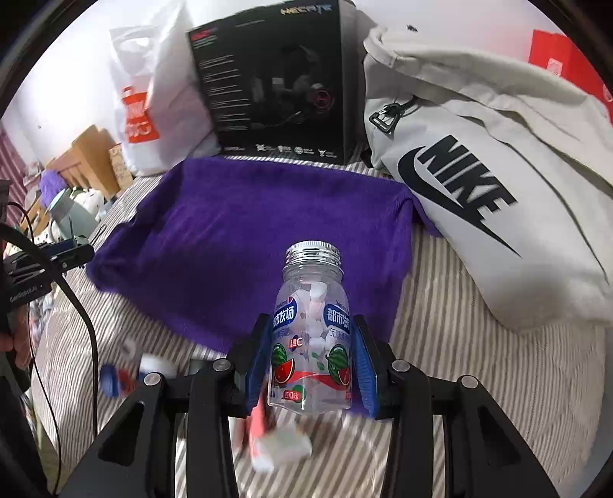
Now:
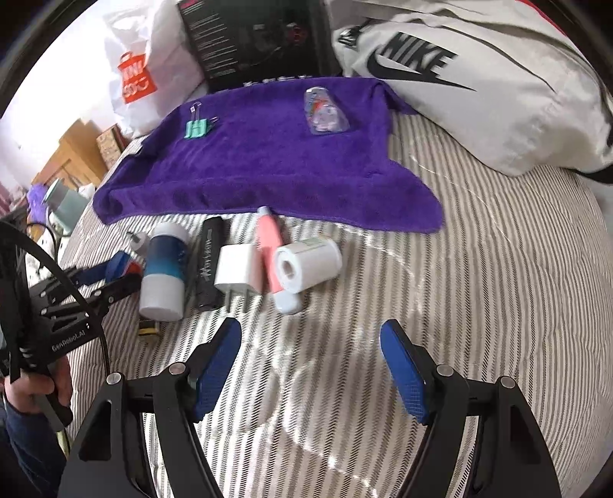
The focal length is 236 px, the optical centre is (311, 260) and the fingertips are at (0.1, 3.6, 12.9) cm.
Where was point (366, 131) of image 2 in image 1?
[382, 261]
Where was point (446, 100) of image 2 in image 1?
[481, 252]
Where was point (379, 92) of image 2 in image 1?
[407, 210]
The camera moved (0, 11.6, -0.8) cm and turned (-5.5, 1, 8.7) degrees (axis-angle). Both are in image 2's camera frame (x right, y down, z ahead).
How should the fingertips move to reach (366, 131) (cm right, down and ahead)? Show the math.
In image 1: (382, 261)
Lens distortion: too large to triangulate
Depth: about 22.0 cm
Right of the camera: about 5.9 cm
Down from the camera: about -13.8 cm
From the fingertips = (right, down, depth) - fingertips = (5.9, -13.8, 22.0) - (0.1, 3.6, 12.9) = (5.8, -17.4, 9.1) cm
If I closed now, would that point be between the fingertips? no
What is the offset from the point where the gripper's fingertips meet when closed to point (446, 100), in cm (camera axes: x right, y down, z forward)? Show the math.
In image 1: (481, 252)
Lens distortion: too large to triangulate
Depth: about 16.6 cm
Right of the camera: about 13.5 cm
Down from the camera: about -16.1 cm
From the fingertips = (right, down, depth) - fingertips = (13.5, -16.1, 16.6) - (0.1, 3.6, 12.9) = (13.4, -19.7, 3.7) cm
If I closed now, would that point be between the fingertips? no
